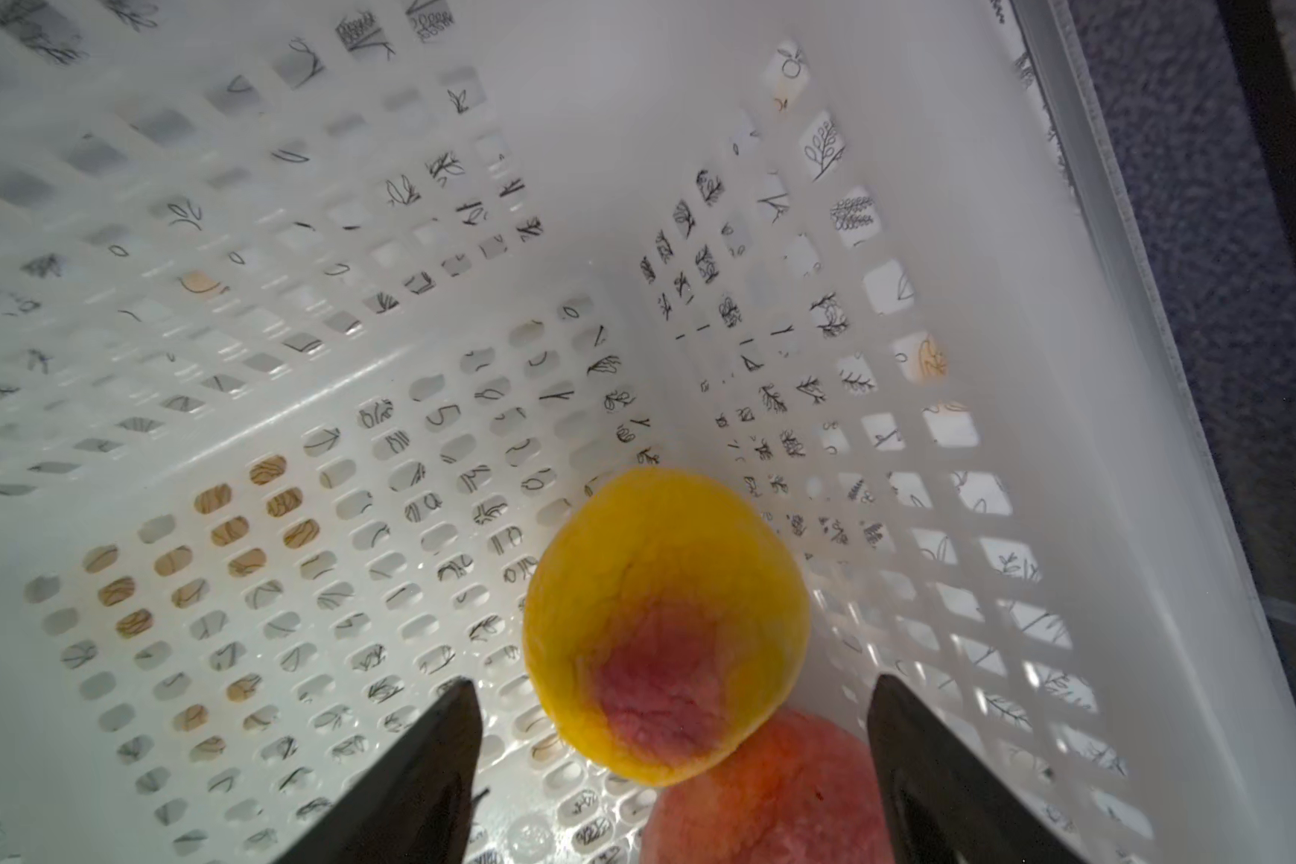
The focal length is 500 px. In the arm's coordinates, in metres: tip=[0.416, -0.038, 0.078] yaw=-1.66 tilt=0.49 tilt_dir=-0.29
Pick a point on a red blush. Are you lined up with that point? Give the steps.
Red blush: at (664, 620)
Where the gripper would land: (672, 704)
Error right in the image ≈ -0.002 m
Error up in the image ≈ 0.015 m
Image right, in the arm's axes = (cos(yaw), sin(yaw)) = (cos(-1.66), sin(-1.66)) = (-0.089, -0.996)
Image up, in the arm's axes = (-sin(yaw), cos(yaw)) = (0.996, -0.089)
Move = error right × image right + error up × image up = -0.002 × (-0.089, -0.996) + 0.015 × (0.996, -0.089) = (0.015, 0.001) m
Goal = tip + move = (0.416, -0.038) + (0.015, 0.001) = (0.431, -0.037) m
Length of the move = √(0.015² + 0.001²) = 0.015 m
Lined up (within 0.02 m)? 0.015 < 0.02, so yes
